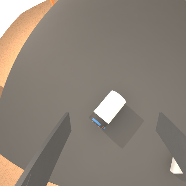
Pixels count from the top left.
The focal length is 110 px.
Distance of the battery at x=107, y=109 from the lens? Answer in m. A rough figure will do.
0.17 m
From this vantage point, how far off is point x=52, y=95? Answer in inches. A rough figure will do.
10 in
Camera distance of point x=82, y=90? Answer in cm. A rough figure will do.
23 cm
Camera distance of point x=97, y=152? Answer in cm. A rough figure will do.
18 cm
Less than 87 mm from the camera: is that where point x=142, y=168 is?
Nope
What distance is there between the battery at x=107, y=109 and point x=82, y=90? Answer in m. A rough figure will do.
0.08 m
